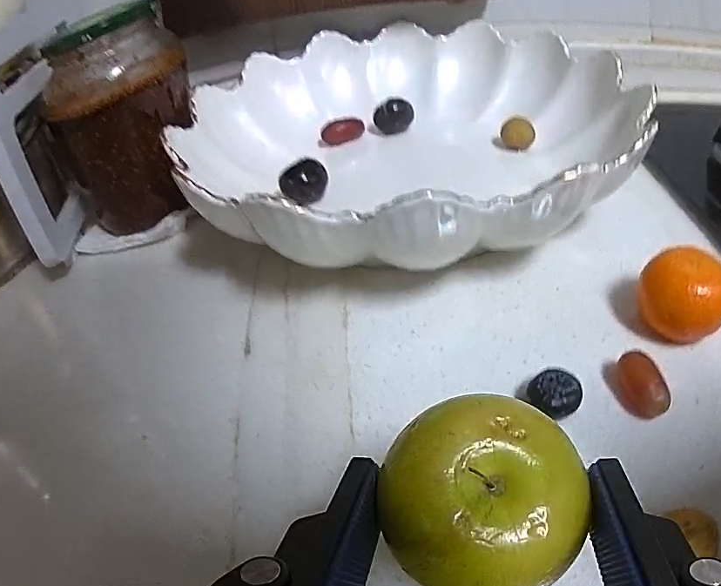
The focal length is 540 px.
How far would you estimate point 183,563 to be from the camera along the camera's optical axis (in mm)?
176

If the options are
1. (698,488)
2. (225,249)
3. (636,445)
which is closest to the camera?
(698,488)

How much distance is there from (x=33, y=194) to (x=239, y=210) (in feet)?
0.573

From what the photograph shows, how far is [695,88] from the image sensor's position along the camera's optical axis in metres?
0.426

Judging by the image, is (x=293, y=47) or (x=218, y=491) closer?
(x=218, y=491)

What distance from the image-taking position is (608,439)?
0.183 metres

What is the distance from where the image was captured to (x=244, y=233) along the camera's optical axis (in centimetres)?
25.0

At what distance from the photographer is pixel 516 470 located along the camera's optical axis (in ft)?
0.322

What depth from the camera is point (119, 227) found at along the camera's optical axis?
1.134 feet

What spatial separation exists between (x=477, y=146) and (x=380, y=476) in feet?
0.944

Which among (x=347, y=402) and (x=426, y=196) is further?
(x=347, y=402)

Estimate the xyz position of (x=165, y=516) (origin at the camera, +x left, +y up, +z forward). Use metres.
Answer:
(0.083, -0.086, 0.192)

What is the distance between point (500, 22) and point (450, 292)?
0.948 feet

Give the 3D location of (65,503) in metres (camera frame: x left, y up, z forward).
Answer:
(0.139, -0.088, 0.203)

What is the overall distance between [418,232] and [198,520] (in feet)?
0.465

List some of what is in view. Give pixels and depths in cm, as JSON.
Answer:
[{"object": "green apple", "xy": [484, 500], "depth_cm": 9.5}, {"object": "white bowl", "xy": [401, 229], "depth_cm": 20.7}, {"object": "counter", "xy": [140, 439], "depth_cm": 22.3}]

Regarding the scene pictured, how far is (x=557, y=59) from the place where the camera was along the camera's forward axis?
1.136 feet

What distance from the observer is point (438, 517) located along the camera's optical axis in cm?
9.5
